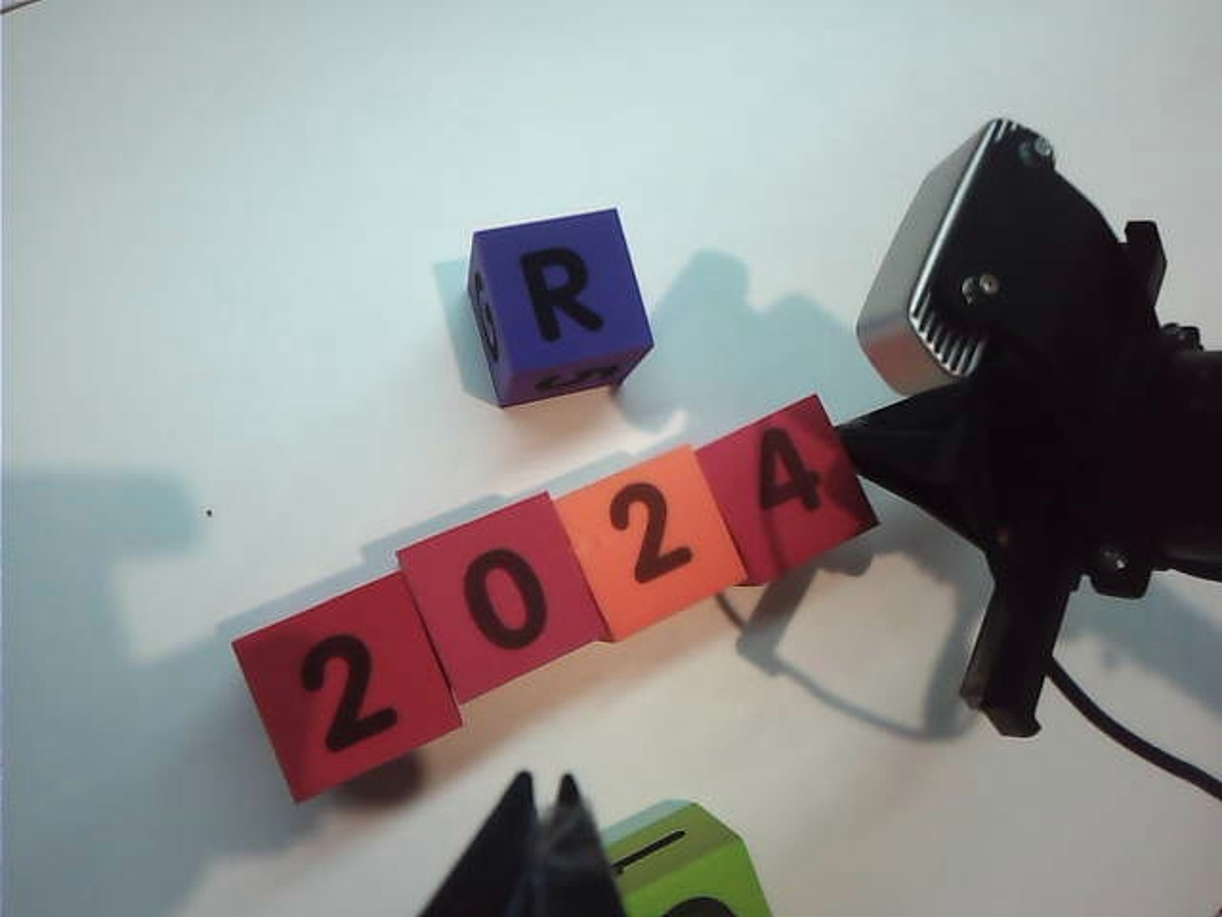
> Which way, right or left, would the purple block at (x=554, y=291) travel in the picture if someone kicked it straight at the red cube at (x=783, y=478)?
right
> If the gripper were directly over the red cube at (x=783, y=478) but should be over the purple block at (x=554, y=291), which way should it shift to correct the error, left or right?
left
